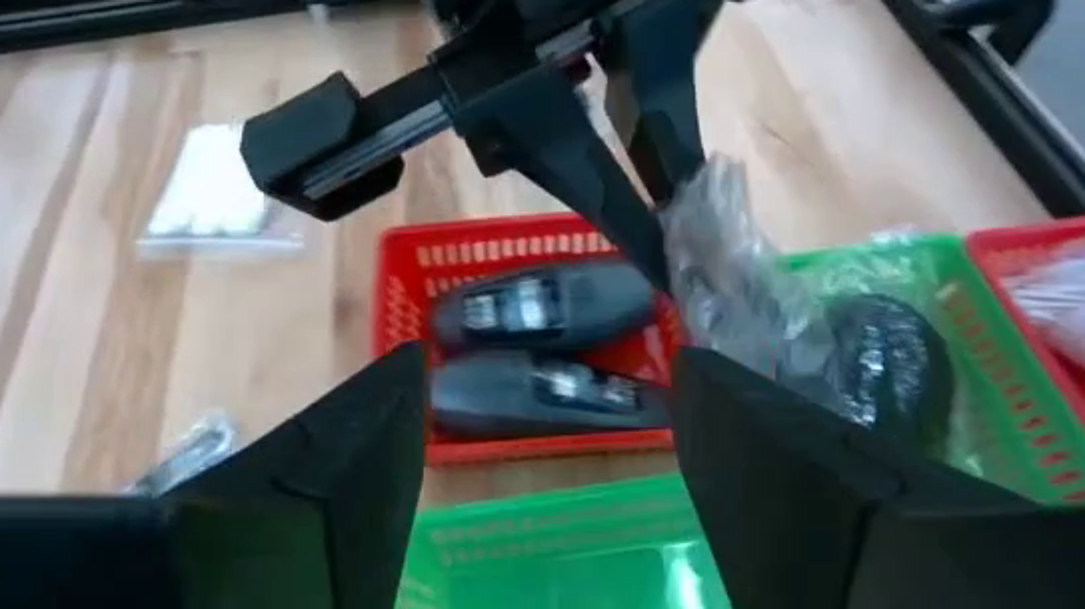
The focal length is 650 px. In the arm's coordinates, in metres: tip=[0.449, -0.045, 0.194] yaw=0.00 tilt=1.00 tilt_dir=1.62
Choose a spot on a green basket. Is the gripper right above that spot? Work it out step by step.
Green basket: at (596, 548)
Spot straight below the gripper: (550, 585)
Error right in the image ~ 0.020 m
Error up in the image ~ 0.013 m
Image right, in the arm's axes = (cos(yaw), sin(yaw)) = (cos(0.00), sin(0.00)) = (1.000, 0.000)
Image up, in the arm's axes = (-sin(yaw), cos(yaw)) = (0.000, 1.000)
Move = error right * image right + error up * image up = 0.020 * (1.000, 0.000) + 0.013 * (0.000, 1.000) = (0.020, 0.013) m
New position = tip + move = (0.449, -0.045) + (0.020, 0.013) = (0.469, -0.032) m
Distance to move = sqrt(0.020**2 + 0.013**2) = 0.024 m
Lined up (within 0.02 m)? 0.024 >= 0.02, so no
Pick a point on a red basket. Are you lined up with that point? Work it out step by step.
Red basket: at (436, 254)
Spot straight below the gripper: (550, 585)
Error right in the image ~ -0.050 m
Error up in the image ~ 0.143 m
Image right, in the arm's axes = (cos(yaw), sin(yaw)) = (cos(0.00), sin(0.00)) = (1.000, 0.000)
Image up, in the arm's axes = (-sin(yaw), cos(yaw)) = (0.000, 1.000)
Move = error right * image right + error up * image up = -0.050 * (1.000, 0.000) + 0.143 * (0.000, 1.000) = (-0.050, 0.143) m
New position = tip + move = (0.449, -0.045) + (-0.050, 0.143) = (0.399, 0.098) m
Distance to move = sqrt((-0.050)**2 + 0.143**2) = 0.151 m
Lined up (within 0.02 m)? 0.151 >= 0.02, so no
